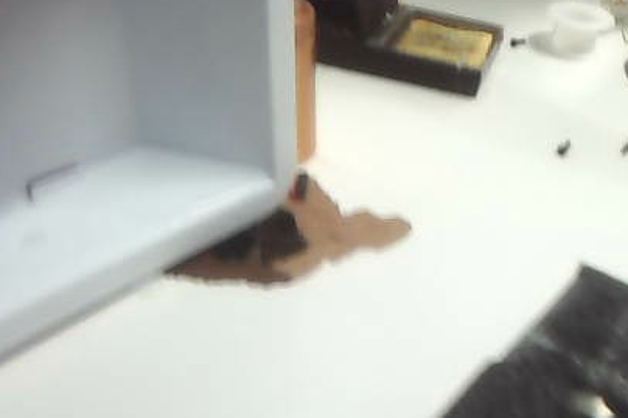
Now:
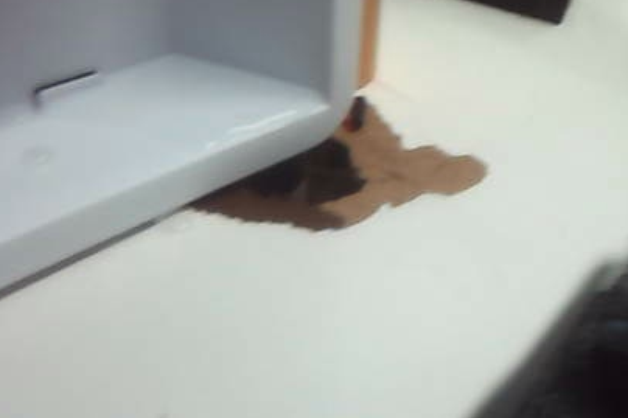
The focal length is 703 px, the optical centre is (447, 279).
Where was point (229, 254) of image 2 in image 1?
[195, 310]
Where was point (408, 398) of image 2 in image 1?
[348, 417]
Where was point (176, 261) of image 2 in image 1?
[151, 319]
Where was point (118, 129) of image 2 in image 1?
[98, 213]
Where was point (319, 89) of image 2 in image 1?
[264, 167]
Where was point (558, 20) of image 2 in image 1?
[474, 94]
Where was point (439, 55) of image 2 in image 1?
[370, 130]
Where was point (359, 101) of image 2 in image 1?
[302, 174]
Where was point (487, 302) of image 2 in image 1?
[412, 336]
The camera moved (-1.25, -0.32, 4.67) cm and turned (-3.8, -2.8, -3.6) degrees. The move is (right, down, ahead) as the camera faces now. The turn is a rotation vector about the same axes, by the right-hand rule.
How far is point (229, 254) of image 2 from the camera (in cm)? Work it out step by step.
Match in image 1: (195, 310)
Lens distortion: small
Corrected for the turn = (195, 310) rotated by (3.8, 2.8, 3.6) degrees = (233, 249)
Disparity in y = 249 - 254 = -5 px, too small to triangulate
Estimated depth ≈ 20.8 cm
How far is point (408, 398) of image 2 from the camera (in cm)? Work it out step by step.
Match in image 1: (348, 417)
Lens distortion: small
Corrected for the turn = (348, 417) rotated by (3.8, 2.8, 3.6) degrees = (377, 363)
Disparity in y = 363 - 398 = -35 px
Pixels from centre = 363 - 279 = 84 px
Depth = (focal length * move down - pixels from centre * move ahead) / disparity = (703 * (-0.32) - 84 * 4.67) / (-35) = (-224.96 - 392.28) / (-35) = -617.24 / (-35) = 17.6 cm
